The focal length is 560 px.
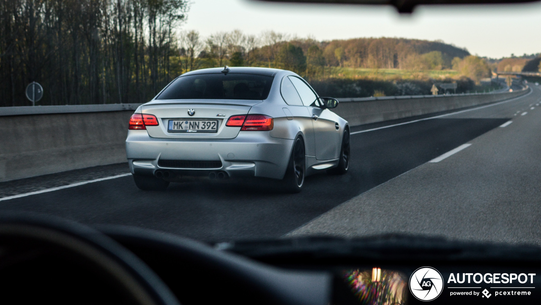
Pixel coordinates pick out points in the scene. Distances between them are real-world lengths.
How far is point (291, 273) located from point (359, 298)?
31 centimetres

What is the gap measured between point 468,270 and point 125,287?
1.63 meters

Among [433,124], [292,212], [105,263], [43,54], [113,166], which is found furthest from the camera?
[43,54]

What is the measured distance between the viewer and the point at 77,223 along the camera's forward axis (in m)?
1.25

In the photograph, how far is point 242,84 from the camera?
22.5 ft

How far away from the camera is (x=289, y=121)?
6.70 meters

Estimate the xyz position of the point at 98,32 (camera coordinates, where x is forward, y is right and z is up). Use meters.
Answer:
(36.00, -11.11, 7.73)

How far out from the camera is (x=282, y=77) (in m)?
7.21

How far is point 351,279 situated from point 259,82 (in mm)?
4975

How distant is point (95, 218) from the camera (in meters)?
5.45

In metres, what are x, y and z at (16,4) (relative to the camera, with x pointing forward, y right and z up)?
(27.53, -12.52, 7.31)

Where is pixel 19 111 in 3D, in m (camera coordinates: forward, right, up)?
(7.91, -3.55, 0.58)

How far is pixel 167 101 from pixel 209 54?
47.8 metres

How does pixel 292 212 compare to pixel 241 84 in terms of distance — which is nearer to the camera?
pixel 292 212

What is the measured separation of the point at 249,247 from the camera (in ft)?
8.75

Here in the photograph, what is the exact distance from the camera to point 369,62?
113ft

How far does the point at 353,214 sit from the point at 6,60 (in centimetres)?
2767

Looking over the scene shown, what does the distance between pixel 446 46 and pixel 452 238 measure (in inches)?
191

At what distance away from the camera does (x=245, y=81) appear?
690cm

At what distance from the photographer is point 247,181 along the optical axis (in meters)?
6.36

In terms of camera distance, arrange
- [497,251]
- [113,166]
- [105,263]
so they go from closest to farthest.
[105,263] < [497,251] < [113,166]

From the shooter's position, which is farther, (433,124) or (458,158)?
(433,124)
